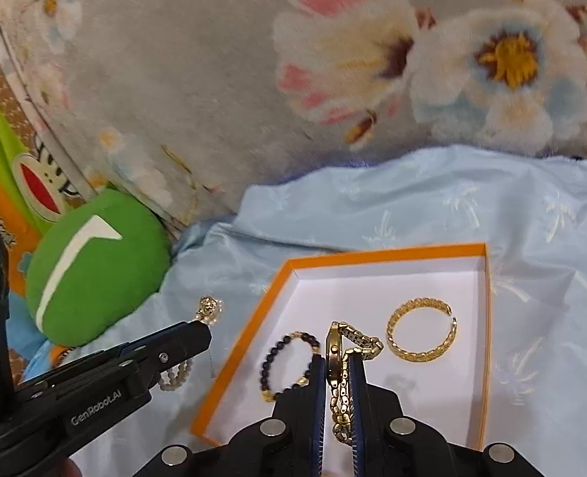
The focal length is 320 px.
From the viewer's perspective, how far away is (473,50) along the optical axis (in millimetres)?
243

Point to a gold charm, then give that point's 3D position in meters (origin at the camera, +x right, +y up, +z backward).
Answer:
(208,307), at (-0.054, -0.042, -0.191)

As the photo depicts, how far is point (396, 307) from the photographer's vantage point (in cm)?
25.9

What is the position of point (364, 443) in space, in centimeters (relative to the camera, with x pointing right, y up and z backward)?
(1.7, -5.1, -6.7)

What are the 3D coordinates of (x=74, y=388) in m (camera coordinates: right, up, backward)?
(-0.083, -0.049, -0.087)

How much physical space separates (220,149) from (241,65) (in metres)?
0.139

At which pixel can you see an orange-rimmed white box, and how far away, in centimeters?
[387, 253], 28.2 centimeters

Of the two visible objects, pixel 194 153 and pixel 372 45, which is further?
pixel 194 153

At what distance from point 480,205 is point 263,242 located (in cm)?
27.1

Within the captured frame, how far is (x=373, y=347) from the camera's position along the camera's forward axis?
13.0 centimetres

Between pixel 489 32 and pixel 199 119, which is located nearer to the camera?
pixel 489 32

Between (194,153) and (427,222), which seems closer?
(427,222)

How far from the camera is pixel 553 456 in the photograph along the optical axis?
0.336ft

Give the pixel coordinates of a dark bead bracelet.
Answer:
[287,360]

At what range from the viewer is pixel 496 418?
14.3 centimetres

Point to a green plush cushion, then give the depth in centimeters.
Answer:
[97, 270], 50.6 centimeters

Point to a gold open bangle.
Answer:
(421, 330)

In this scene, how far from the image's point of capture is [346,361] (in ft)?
0.377

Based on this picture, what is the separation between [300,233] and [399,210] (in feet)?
0.400

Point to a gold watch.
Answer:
(340, 353)

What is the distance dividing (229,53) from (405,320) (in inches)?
13.82

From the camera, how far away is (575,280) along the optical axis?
0.171m

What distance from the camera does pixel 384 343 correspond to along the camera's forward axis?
0.770 ft
